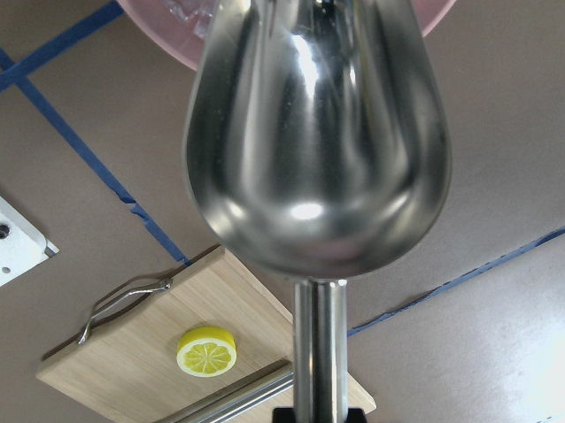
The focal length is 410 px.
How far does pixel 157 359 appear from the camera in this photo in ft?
1.39

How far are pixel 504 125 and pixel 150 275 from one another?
0.35 meters

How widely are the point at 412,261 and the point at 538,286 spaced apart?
0.18 m

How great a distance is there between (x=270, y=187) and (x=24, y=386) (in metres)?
0.47

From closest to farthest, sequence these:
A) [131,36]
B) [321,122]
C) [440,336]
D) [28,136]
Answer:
[321,122] < [131,36] < [28,136] < [440,336]

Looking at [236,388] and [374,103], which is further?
[236,388]

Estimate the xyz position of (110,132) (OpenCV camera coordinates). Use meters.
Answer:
(-0.132, -0.061, 0.314)

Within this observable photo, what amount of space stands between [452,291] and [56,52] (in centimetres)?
44.3

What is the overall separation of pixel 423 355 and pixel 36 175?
47.0cm

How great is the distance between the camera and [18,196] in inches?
12.94

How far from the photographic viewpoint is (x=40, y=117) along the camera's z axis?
30.1 centimetres

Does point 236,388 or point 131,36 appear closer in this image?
point 131,36

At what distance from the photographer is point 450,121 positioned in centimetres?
35.4

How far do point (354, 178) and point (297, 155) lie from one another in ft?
0.06

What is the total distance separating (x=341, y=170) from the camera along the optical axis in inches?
4.37

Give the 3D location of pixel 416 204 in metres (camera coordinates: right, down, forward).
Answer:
(0.039, -0.002, 0.119)

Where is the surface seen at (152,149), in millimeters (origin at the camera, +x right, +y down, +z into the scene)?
(-103, -49, 326)

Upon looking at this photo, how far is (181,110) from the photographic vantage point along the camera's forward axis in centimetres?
31.4

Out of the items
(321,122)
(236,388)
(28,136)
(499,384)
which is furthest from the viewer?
(499,384)

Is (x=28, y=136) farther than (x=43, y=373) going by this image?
No

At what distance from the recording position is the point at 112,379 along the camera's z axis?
16.89 inches

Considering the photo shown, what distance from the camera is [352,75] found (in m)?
0.11

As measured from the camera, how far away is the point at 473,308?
48.6 centimetres
